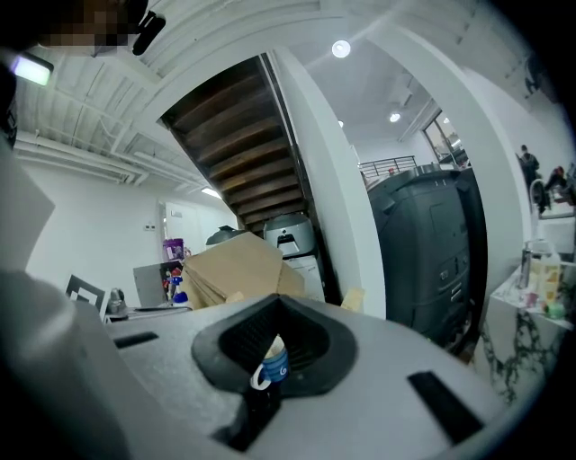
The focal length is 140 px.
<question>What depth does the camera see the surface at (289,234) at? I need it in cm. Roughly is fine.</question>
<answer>About 128cm</answer>
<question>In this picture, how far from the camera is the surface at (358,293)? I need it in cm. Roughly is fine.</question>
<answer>About 21cm</answer>
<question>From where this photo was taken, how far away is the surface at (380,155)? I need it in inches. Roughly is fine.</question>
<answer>About 196in</answer>
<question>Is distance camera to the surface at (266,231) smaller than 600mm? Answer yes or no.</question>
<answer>No</answer>
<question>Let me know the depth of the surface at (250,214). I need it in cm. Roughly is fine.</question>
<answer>About 244cm</answer>
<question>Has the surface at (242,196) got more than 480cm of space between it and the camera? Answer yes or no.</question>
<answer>No</answer>
